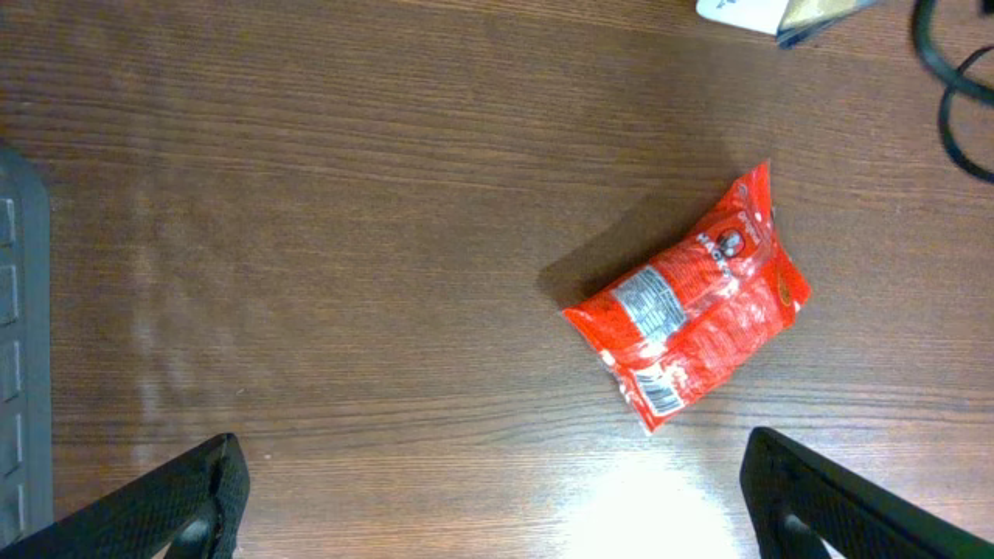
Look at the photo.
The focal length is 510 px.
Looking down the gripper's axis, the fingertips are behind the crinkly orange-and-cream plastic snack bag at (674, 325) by 19.7 cm.
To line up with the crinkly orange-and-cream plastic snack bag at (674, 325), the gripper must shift right.
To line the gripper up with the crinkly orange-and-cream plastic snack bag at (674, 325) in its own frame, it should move 10.9 cm right and 9.0 cm down.
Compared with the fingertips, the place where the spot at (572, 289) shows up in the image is higher.
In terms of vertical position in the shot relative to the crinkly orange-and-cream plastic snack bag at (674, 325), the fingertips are further down.
